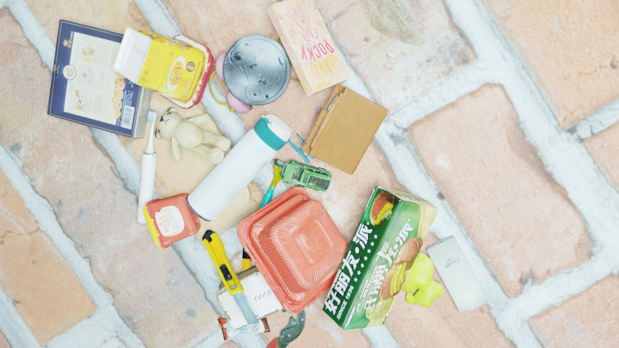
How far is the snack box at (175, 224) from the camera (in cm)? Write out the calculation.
Edge pixels: (151, 237), (198, 216)
Physical size: about 9.4 cm
Apparent size = sqrt((198 - 151)^2 + (237 - 216)^2) = 51 px
Focal length: about 440 px
Depth = focal length * physical size / apparent size = 440 * 9.4 / 51 = 81.1 cm
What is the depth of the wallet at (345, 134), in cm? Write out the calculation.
Edge pixels: (363, 97), (325, 163)
Physical size: about 13.1 cm
Apparent size = sqrt((363 - 325)^2 + (163 - 97)^2) = 76 px
Depth = focal length * physical size / apparent size = 440 * 13.1 / 76 = 75.8 cm
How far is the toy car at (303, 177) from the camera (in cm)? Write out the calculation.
Edge pixels: (275, 162), (331, 176)
Physical size: about 10.3 cm
Apparent size = sqrt((331 - 275)^2 + (176 - 162)^2) = 58 px
Depth = focal length * physical size / apparent size = 440 * 10.3 / 58 = 78.1 cm
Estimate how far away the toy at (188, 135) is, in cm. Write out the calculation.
Edge pixels: (156, 137), (227, 138)
Physical size: about 12.7 cm
Apparent size = sqrt((227 - 156)^2 + (138 - 137)^2) = 71 px
Depth = focal length * physical size / apparent size = 440 * 12.7 / 71 = 78.7 cm
